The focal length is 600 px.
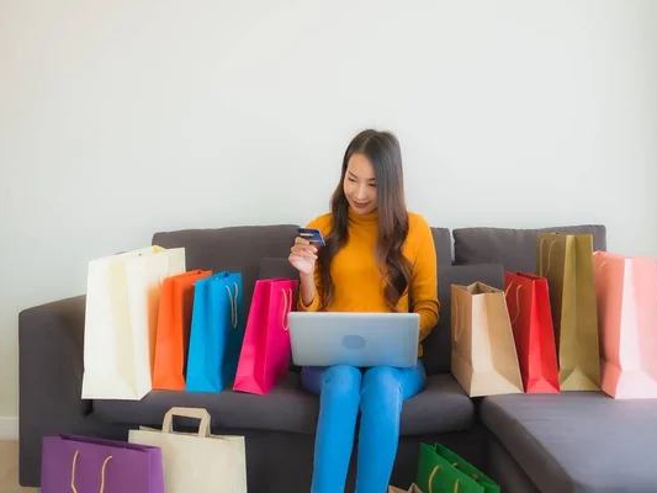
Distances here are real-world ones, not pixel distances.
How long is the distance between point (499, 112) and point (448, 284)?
2.62 feet

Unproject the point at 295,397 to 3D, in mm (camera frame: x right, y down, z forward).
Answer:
(-91, 415, 1659)

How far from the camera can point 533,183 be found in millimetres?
2395

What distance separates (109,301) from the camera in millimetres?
1692

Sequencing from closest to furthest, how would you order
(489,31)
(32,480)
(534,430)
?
(534,430), (32,480), (489,31)

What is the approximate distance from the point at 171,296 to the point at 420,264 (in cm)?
75

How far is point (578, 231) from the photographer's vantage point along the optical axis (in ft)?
7.16

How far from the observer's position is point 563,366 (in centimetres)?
169

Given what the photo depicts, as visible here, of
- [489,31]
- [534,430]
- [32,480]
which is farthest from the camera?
[489,31]

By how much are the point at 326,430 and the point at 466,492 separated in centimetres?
35

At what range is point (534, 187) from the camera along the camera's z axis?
2.40 meters

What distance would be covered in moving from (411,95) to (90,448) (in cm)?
169

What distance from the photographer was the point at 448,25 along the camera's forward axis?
7.80 feet

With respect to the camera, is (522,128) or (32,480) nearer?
(32,480)

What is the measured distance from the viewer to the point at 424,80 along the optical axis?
2389 mm

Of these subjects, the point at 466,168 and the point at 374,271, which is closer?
the point at 374,271

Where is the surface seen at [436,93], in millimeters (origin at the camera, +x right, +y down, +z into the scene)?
(431, -609, 2391)

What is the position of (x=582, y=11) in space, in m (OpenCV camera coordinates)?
(0.99, -0.92, 2.35)

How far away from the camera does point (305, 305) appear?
183 cm

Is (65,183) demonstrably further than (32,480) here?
Yes

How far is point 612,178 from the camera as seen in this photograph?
2.38 metres

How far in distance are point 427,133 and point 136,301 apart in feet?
4.30

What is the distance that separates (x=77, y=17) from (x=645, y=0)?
2258 mm
